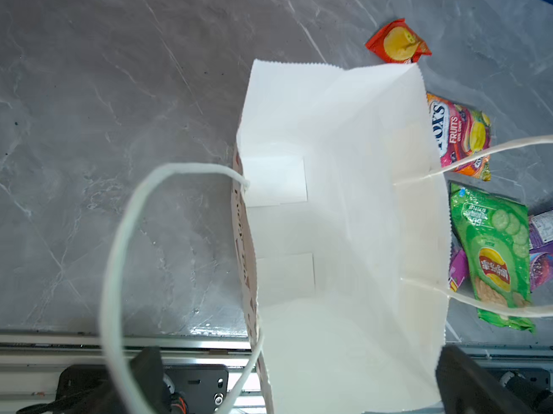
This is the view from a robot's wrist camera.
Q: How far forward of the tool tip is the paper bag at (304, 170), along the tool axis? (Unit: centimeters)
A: 34.1 cm
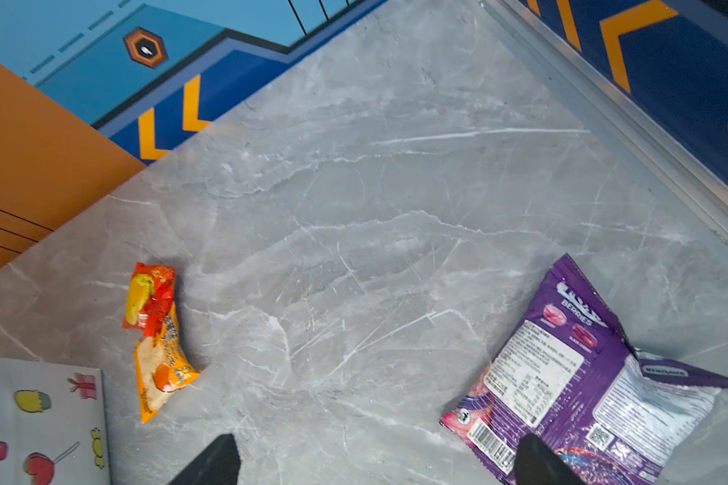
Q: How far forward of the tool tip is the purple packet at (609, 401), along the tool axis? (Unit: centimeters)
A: 9.0 cm
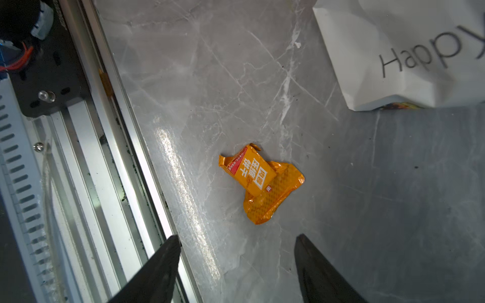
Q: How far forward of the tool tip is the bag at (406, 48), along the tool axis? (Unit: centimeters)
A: 8.1 cm
